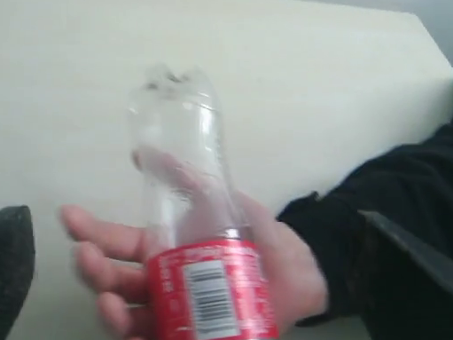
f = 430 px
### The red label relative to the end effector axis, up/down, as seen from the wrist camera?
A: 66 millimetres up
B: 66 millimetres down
B: 66 millimetres down

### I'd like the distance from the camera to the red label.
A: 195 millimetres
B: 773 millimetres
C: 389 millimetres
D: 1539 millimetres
A: 195 millimetres

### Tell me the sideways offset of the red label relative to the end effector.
6 millimetres right

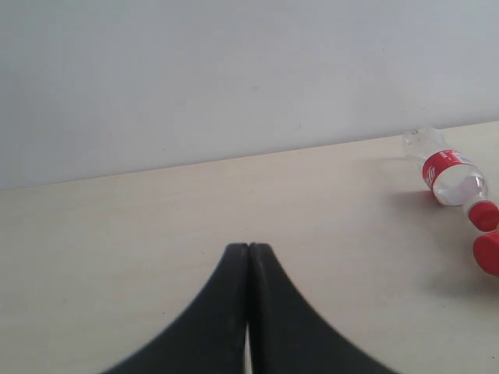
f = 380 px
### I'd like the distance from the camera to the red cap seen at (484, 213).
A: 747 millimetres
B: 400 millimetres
B: 400 millimetres

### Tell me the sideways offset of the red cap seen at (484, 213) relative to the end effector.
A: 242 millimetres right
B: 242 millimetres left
A: 242 millimetres right

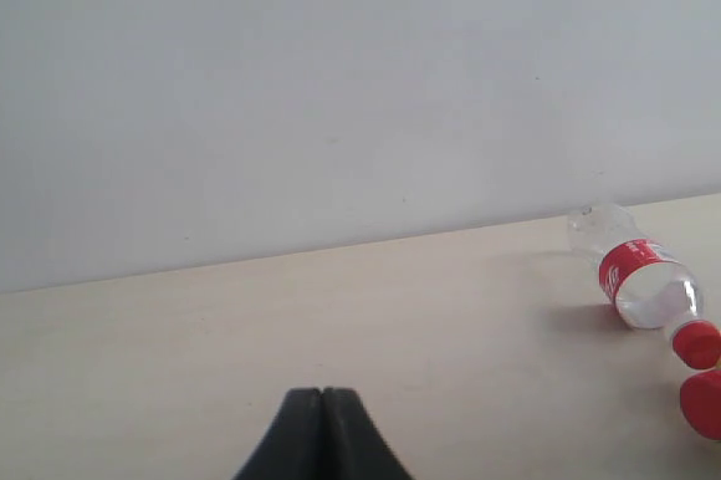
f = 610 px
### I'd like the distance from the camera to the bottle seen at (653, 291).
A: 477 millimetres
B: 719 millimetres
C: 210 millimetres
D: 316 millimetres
A: 477 millimetres

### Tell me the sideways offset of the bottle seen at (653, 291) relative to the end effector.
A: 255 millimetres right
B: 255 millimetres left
A: 255 millimetres right

